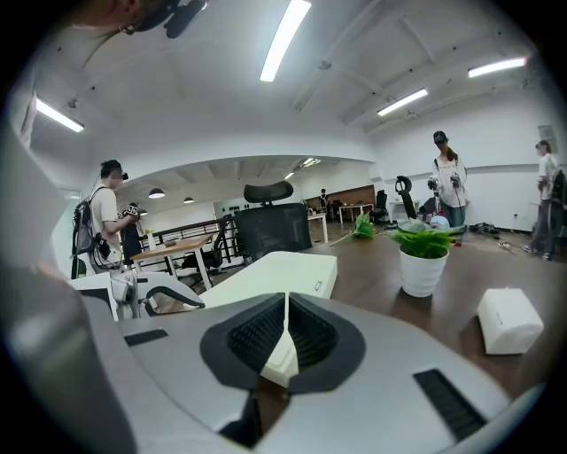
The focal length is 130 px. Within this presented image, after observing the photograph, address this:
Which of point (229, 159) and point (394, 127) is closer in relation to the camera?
point (229, 159)

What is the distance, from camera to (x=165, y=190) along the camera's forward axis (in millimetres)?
3675

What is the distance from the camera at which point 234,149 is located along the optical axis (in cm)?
227.6

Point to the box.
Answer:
[509,320]

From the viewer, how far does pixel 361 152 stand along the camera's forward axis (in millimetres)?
3325

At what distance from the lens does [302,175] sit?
4.976 m

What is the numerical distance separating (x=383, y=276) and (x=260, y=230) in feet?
2.296

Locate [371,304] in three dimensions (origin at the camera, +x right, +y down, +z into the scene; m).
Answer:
(0.175, 0.161, 0.228)

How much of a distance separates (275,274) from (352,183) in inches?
209.45

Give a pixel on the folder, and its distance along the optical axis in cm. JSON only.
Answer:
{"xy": [275, 271], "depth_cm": 32.1}

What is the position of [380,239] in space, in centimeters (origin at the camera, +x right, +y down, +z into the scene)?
(46.2, 6.4, 58.3)

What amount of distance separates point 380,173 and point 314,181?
2790 mm

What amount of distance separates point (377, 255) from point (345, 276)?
18.4 cm

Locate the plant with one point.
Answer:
[423,252]

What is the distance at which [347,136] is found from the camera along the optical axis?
3122 millimetres

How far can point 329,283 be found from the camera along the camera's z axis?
0.881ft

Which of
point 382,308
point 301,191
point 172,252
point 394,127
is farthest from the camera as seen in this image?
point 301,191

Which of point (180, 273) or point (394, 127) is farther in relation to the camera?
point (394, 127)

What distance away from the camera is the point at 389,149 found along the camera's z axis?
3.035 meters

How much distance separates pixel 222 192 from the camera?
14.373 feet
